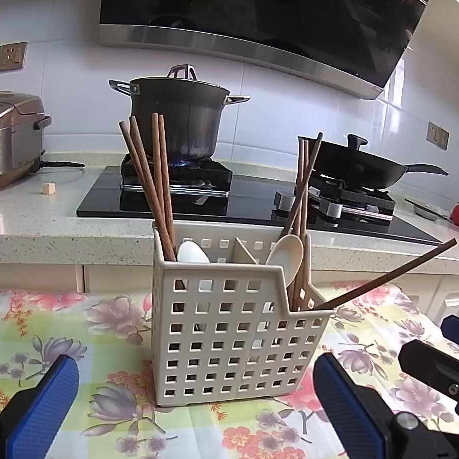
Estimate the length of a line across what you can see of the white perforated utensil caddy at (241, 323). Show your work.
Actual size ≈ 16.1 cm
Opposite edges: (240, 398), (243, 225)
Apparent size = √((243 − 240)² + (398 − 225)²) = 173 px
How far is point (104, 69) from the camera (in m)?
0.74
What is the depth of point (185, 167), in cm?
57.2
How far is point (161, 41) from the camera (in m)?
0.66
